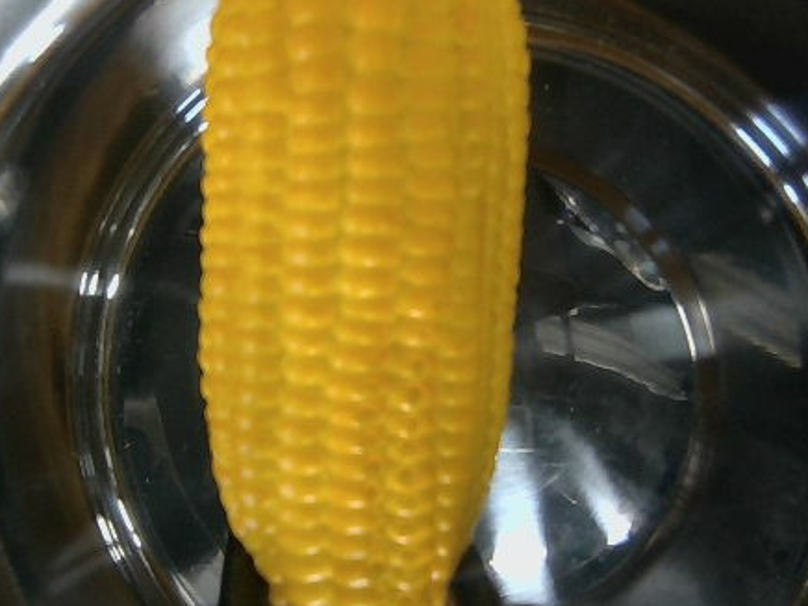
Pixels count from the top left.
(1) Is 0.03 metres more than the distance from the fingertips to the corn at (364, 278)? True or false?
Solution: false
